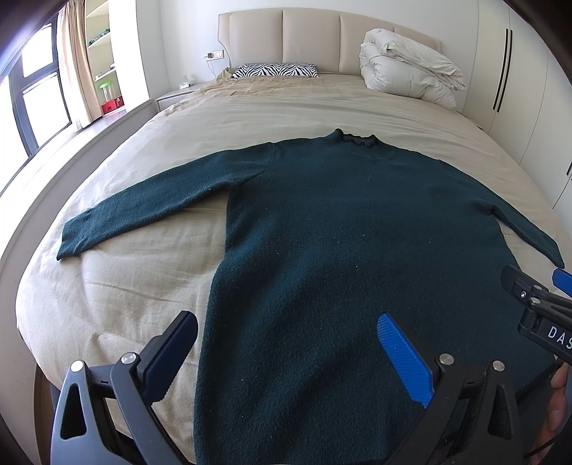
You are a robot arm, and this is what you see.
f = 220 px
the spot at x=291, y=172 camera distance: 35.6 centimetres
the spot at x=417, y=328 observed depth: 18.6 centimetres
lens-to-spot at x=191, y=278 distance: 23.7 centimetres
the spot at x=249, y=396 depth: 15.1 centimetres
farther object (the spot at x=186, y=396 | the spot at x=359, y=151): the spot at x=359, y=151
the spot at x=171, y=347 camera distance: 7.9 centimetres
